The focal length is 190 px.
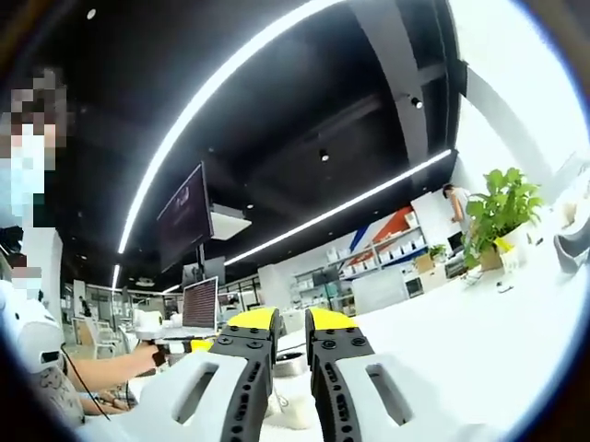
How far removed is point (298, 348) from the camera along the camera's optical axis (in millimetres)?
672

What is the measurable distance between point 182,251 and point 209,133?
213.4 centimetres

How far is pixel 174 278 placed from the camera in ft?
17.202

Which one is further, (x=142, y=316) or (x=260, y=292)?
(x=260, y=292)

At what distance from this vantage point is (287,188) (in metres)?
3.790

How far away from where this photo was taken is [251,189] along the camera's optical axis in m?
3.575

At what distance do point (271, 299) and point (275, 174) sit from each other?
13.519ft

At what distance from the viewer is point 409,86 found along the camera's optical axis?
182.3 centimetres

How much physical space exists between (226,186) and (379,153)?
297.3 cm

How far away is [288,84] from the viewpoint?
195.7 cm

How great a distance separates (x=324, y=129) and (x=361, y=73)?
1.082 metres

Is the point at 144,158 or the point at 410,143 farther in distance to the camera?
the point at 410,143

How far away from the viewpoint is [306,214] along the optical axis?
15.799 feet

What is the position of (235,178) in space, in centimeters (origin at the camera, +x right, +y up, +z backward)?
(-102.5, 79.4, -321.5)

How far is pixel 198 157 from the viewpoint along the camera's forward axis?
2613mm

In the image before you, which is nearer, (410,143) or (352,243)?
(410,143)

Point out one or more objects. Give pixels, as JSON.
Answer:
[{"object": "seated person", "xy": [101, 370]}]

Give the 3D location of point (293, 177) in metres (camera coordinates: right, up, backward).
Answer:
(-0.016, 0.865, -3.550)
